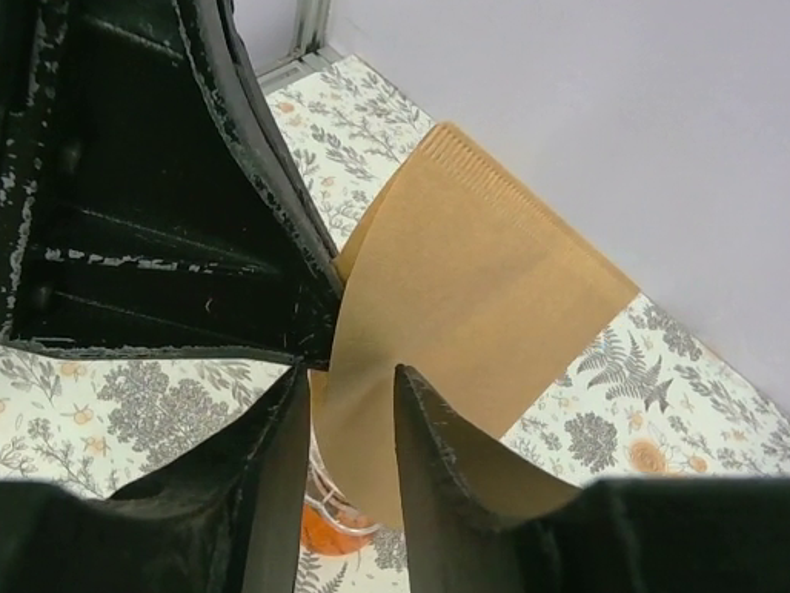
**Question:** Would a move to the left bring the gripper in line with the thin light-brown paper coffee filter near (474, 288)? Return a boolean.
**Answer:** False

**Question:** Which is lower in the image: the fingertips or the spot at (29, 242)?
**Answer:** The fingertips

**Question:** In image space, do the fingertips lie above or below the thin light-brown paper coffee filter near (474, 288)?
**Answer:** Below

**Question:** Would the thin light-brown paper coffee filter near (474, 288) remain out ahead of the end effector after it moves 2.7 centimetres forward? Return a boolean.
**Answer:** False

